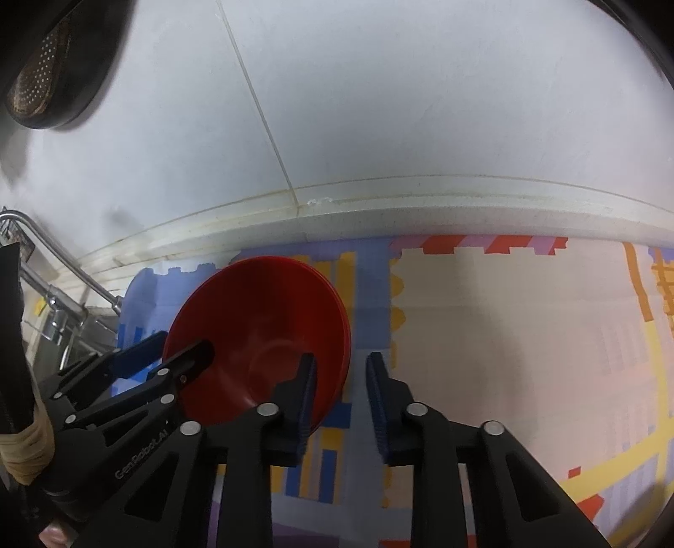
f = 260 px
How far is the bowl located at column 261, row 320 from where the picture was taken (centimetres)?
16.5 cm
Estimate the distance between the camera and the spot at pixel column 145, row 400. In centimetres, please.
8.9 cm
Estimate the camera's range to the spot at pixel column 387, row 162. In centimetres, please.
16.8 cm
